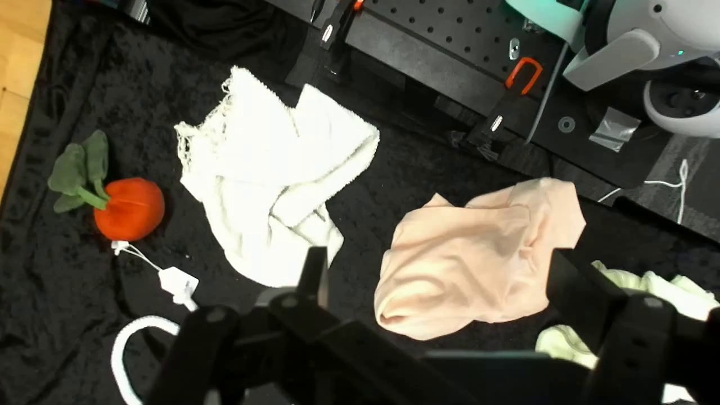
- I'm wondering whether the rumpled peach cloth is less wide than 0.2 m.
[A] No
[B] Yes
- B
- Straight-line distance, the rumpled peach cloth at (x=461, y=264) to the fringed white rag at (x=270, y=169)?
[A] 0.652 m
[B] 0.251 m
[C] 0.156 m
[D] 0.405 m
- B
- length the rumpled peach cloth please
[A] 0.059 m
[B] 0.253 m
[C] 0.527 m
[D] 0.122 m
- B
- please estimate depth for the fringed white rag
[A] 0.500 m
[B] 1.775 m
[C] 1.163 m
[D] 0.763 m
- A
